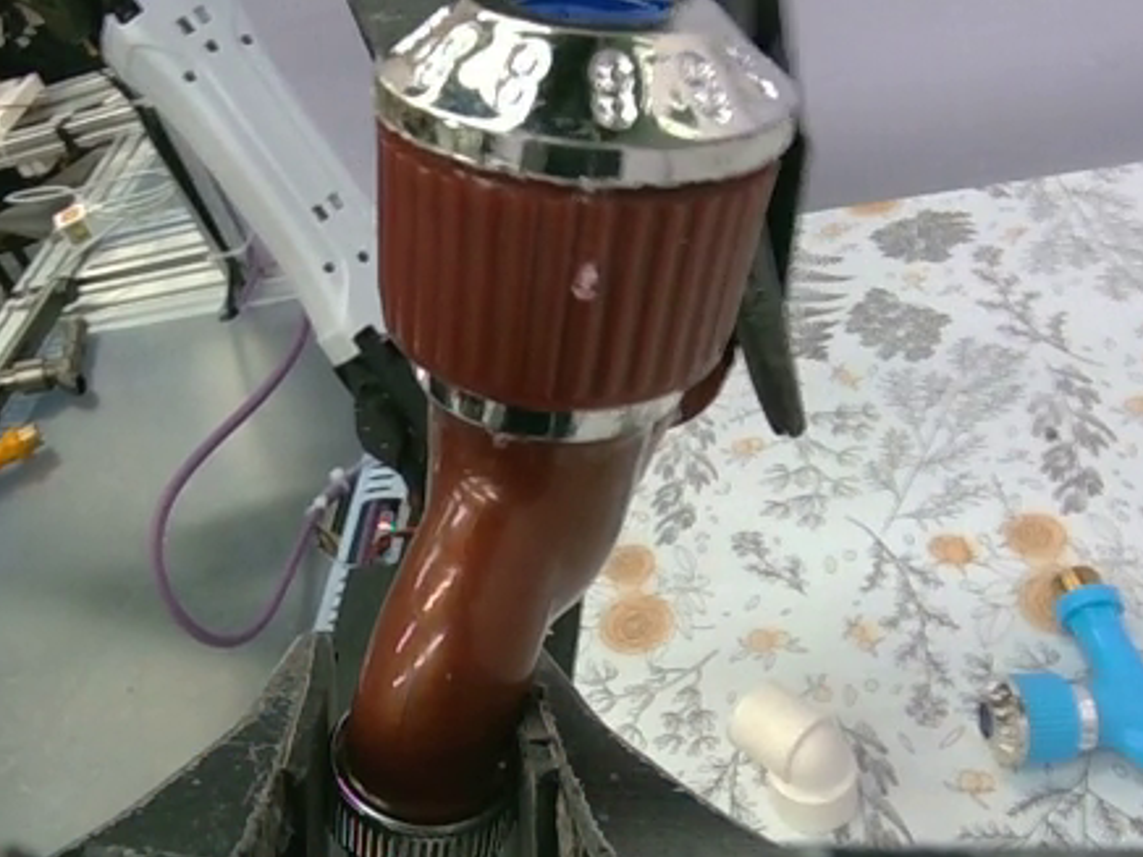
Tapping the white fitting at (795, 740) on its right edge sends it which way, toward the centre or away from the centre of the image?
toward the centre
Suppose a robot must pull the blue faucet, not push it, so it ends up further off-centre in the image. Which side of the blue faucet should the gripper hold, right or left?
right
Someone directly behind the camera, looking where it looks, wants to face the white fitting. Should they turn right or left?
right
